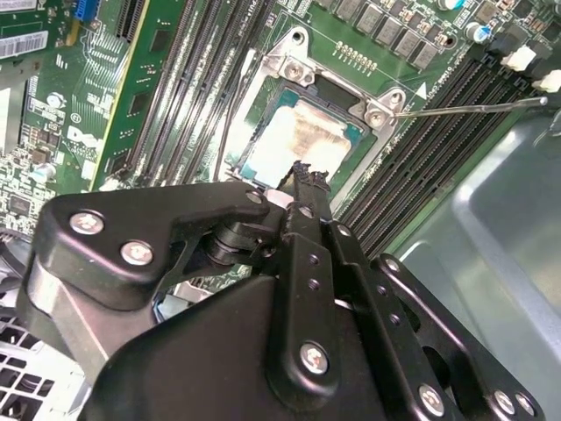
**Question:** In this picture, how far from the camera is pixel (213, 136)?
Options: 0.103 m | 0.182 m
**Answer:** 0.182 m

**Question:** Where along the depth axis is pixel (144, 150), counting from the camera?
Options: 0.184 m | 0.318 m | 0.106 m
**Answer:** 0.184 m

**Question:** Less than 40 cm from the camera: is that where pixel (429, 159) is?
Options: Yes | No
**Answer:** Yes

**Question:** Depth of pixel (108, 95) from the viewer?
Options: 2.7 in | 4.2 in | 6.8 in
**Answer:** 6.8 in

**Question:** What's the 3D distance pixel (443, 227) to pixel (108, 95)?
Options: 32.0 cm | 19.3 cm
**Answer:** 19.3 cm

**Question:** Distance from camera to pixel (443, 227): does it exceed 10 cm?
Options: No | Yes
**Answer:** Yes

